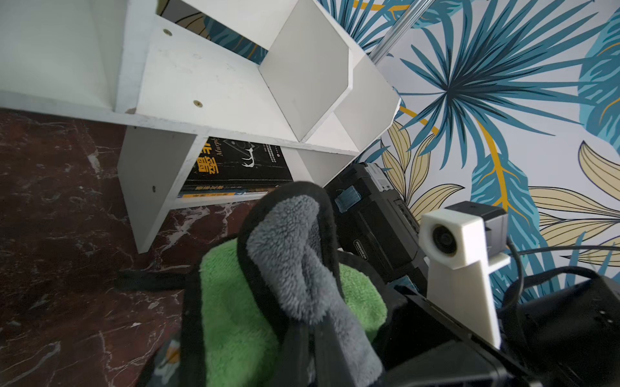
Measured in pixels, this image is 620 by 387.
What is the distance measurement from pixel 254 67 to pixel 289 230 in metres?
0.307

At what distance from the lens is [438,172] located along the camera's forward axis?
667 millimetres

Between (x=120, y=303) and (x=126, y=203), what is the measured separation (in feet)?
0.459

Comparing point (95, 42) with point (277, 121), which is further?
point (277, 121)

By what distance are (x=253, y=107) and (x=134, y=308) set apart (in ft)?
0.952

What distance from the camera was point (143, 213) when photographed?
291 mm

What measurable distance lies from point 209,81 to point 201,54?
4.4 cm

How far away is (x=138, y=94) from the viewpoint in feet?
0.450

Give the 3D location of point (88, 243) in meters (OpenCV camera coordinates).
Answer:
(-0.296, 0.063, 0.289)

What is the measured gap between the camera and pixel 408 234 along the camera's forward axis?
1.856 ft

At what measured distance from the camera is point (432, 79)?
26.29 inches

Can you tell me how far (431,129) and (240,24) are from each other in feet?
2.034

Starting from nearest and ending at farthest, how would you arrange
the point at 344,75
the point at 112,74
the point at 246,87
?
the point at 112,74, the point at 344,75, the point at 246,87

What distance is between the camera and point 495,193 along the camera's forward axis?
0.583 meters

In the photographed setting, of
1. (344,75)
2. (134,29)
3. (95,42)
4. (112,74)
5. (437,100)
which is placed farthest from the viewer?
(437,100)

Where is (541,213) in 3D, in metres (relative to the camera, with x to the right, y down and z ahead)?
(0.568, 0.049, 0.529)

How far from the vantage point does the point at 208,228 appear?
16.25 inches

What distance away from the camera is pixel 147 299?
0.299 metres

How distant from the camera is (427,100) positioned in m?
0.680

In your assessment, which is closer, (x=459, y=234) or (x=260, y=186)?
(x=459, y=234)

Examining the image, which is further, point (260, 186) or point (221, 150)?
point (260, 186)

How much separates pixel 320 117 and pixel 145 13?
0.183 m

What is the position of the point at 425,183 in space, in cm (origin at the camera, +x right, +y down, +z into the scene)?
(36.8, -2.6, 69.1)
